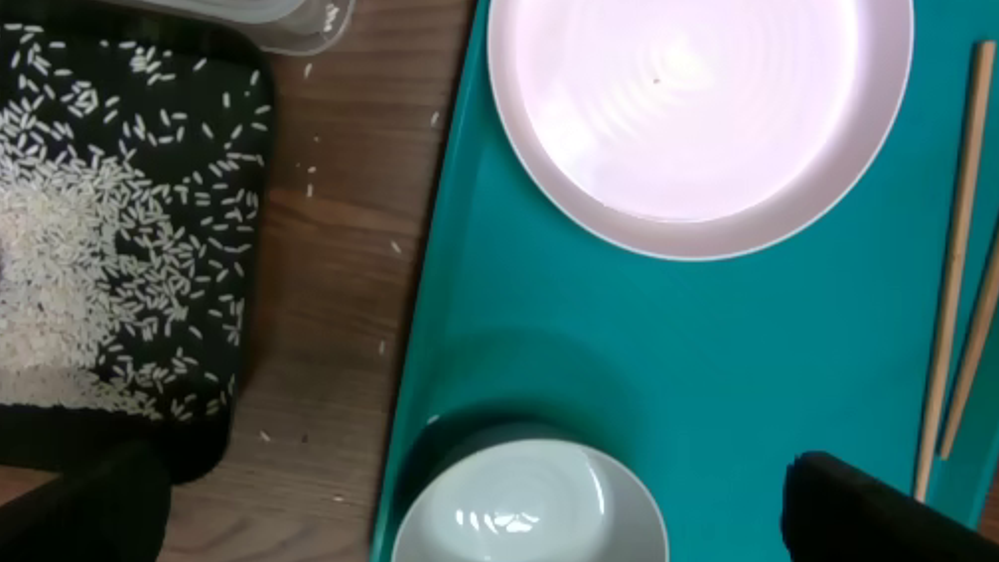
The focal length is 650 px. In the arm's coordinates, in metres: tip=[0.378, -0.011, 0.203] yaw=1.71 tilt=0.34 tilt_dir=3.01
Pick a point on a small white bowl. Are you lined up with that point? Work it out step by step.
Small white bowl: at (531, 523)
Going straight down, the gripper lands at: (434, 266)
Error right in the picture ~ 0.048 m
Error up in the picture ~ -0.131 m
Picture right, in the arm's axes = (cos(yaw), sin(yaw)) = (cos(1.71), sin(1.71)) = (-0.139, 0.990)
Picture up, in the arm's axes = (-sin(yaw), cos(yaw)) = (-0.990, -0.139)
Move = error right * picture right + error up * picture up = 0.048 * (-0.139, 0.990) + (-0.131) * (-0.990, -0.139) = (0.123, 0.066) m
Goal = tip + move = (0.378, -0.011) + (0.123, 0.066) = (0.501, 0.055) m
Length of the move = sqrt(0.123**2 + 0.066**2) = 0.140 m
Lined up (within 0.02 m)? 0.140 >= 0.02, so no
